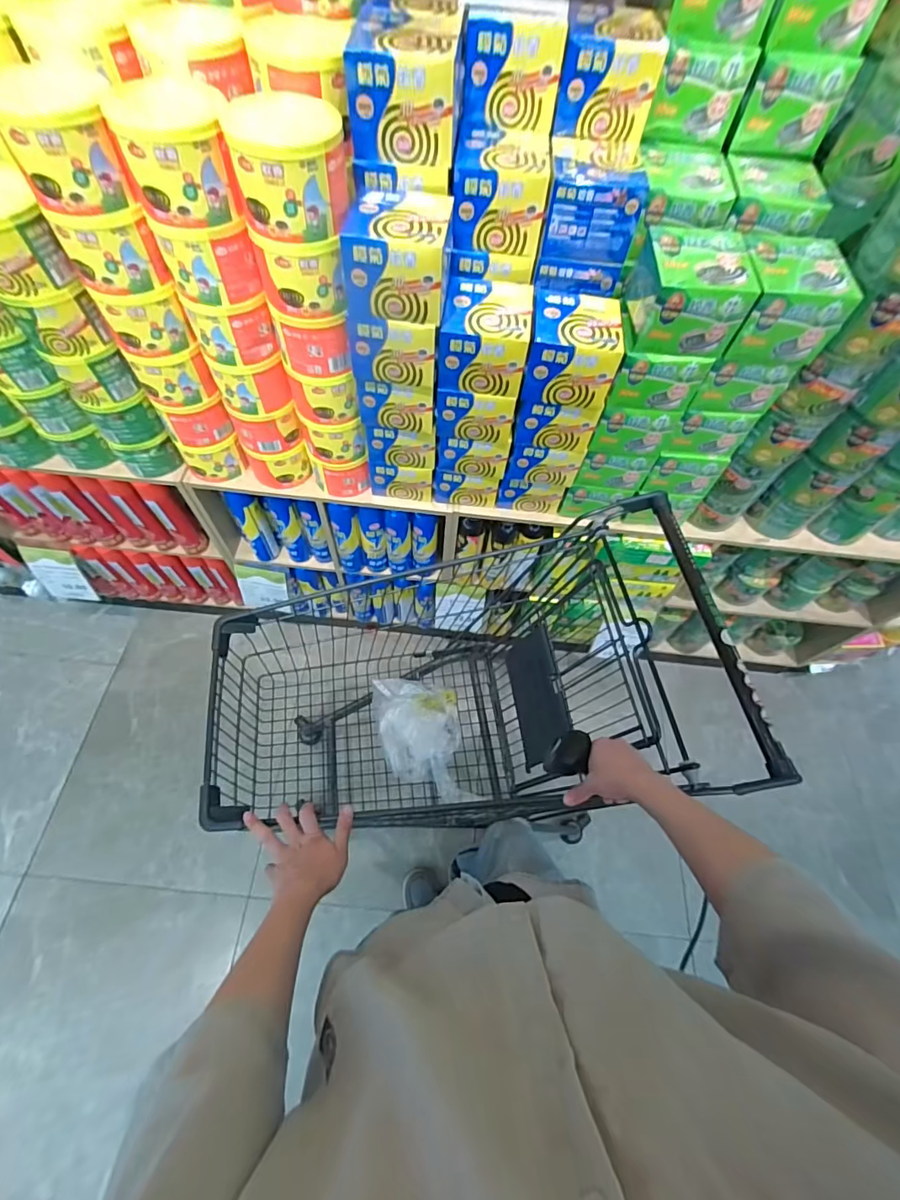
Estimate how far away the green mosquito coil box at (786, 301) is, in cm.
70.9
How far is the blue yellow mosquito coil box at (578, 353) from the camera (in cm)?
79.0
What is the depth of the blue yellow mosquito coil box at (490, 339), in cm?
78.5
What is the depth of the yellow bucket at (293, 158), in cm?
60.8
